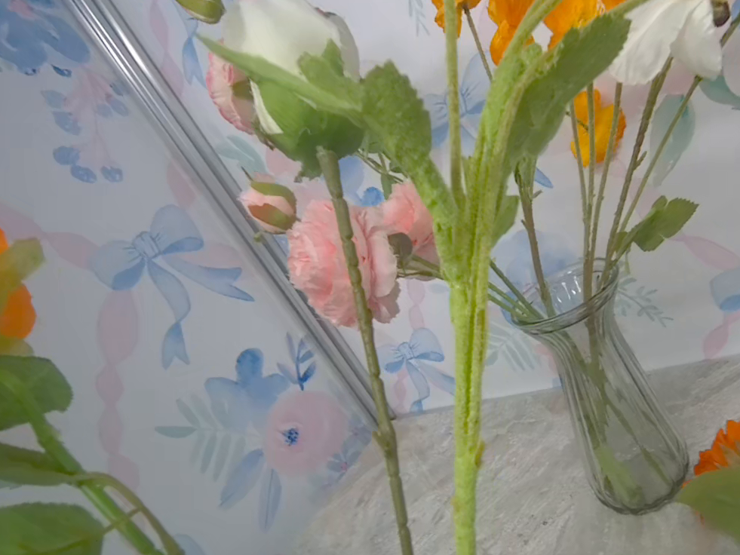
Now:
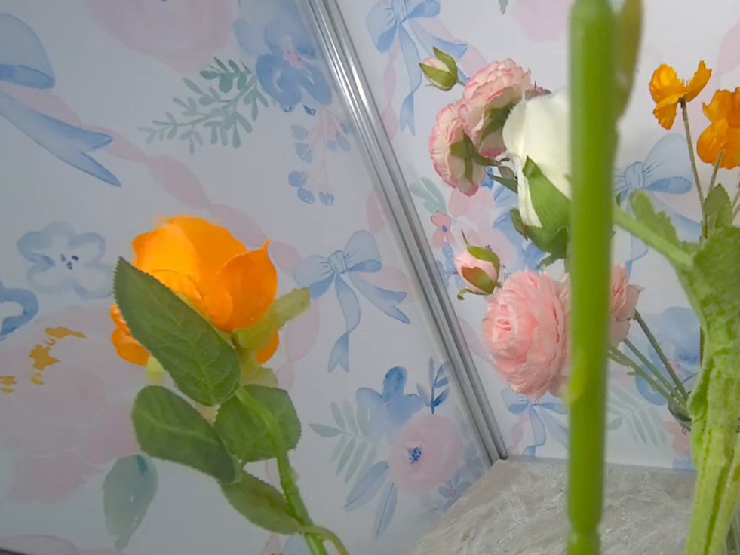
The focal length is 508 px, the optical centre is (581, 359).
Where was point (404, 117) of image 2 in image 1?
[189, 67]
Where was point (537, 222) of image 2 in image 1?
[276, 128]
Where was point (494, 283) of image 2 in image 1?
[292, 218]
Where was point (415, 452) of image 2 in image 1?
[291, 434]
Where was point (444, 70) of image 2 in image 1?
out of view
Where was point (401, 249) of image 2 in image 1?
[222, 221]
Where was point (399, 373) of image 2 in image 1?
[253, 355]
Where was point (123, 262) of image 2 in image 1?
out of view
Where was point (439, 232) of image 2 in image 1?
hidden
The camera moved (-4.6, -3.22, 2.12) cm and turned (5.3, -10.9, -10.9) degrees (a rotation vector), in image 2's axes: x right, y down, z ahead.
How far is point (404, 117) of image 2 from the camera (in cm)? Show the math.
Match in image 1: (189, 67)
Lens distortion: small, but non-square pixels can throw off triangulation
Estimated depth ≈ 75.8 cm
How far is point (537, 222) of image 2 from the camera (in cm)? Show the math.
Match in image 1: (276, 128)
Lens distortion: small, but non-square pixels can throw off triangulation
Estimated depth ≈ 20.7 cm
